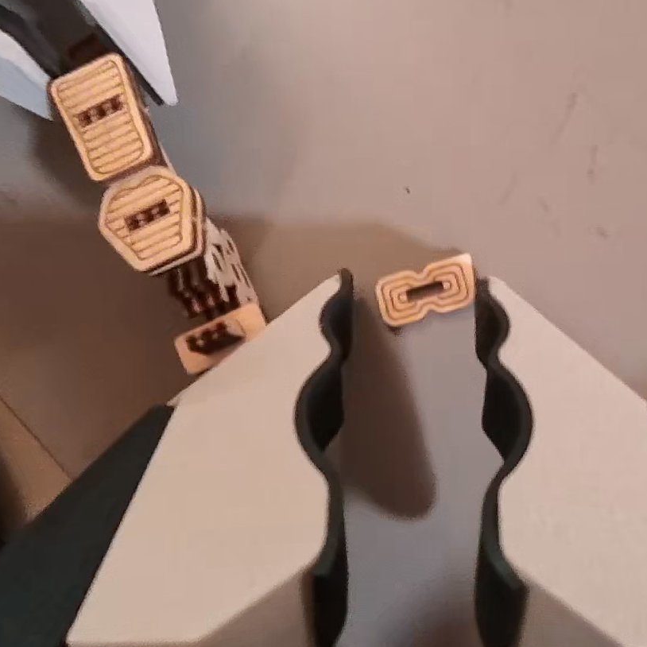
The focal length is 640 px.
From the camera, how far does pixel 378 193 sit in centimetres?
16.1

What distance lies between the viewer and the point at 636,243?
5.71 inches

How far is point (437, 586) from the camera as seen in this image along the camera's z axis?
151 millimetres

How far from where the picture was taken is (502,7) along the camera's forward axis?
6.16 inches

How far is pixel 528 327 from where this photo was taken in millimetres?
107

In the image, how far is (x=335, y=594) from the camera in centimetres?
7.5

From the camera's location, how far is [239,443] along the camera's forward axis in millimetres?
89
